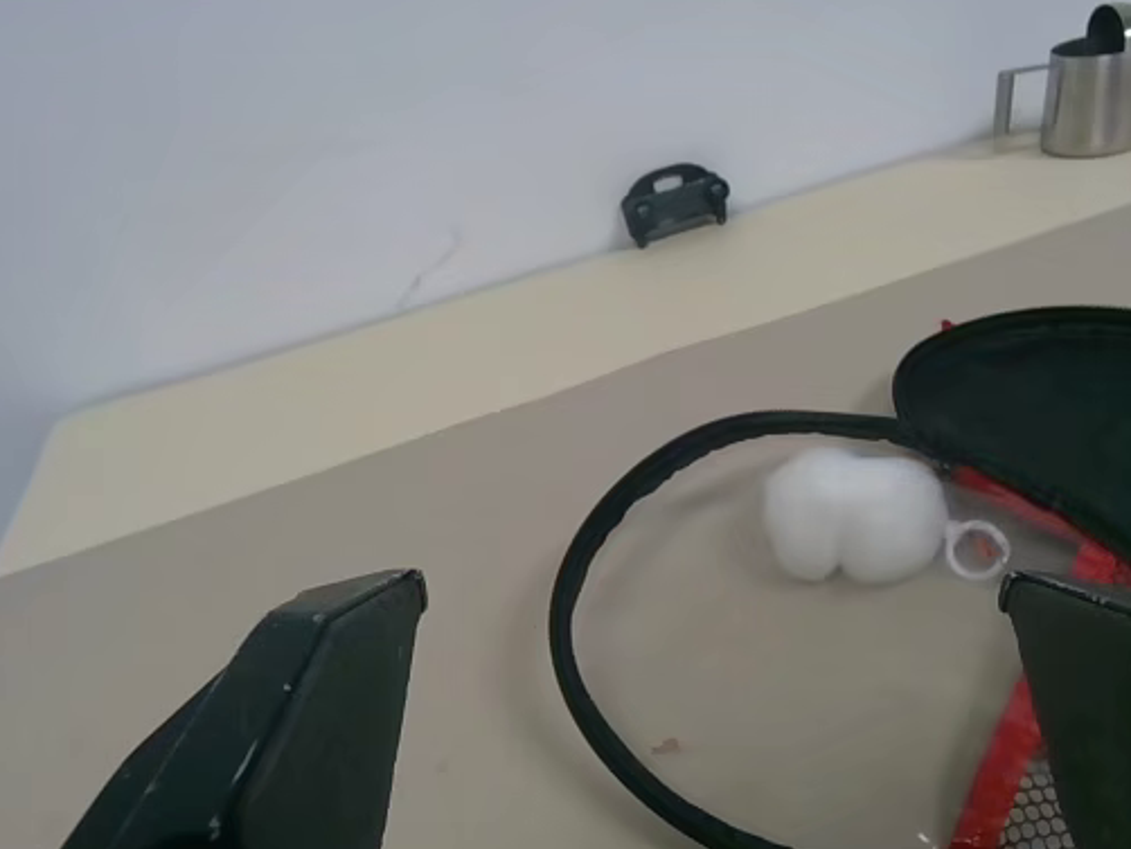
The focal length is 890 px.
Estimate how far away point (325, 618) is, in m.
0.08
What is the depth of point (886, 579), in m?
0.32
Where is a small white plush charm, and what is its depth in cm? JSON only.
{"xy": [848, 510], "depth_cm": 31.2}
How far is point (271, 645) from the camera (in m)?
0.07
